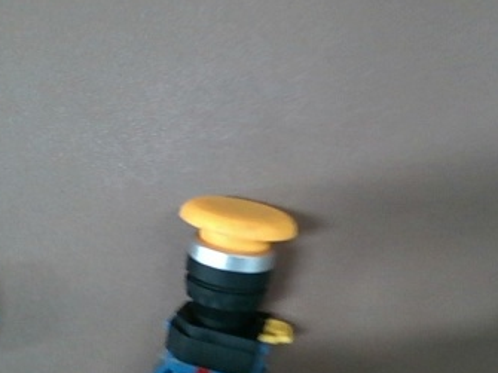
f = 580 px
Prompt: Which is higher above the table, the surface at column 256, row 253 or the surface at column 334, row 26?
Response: the surface at column 256, row 253

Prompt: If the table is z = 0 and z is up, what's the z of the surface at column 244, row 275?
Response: ~2.8 cm

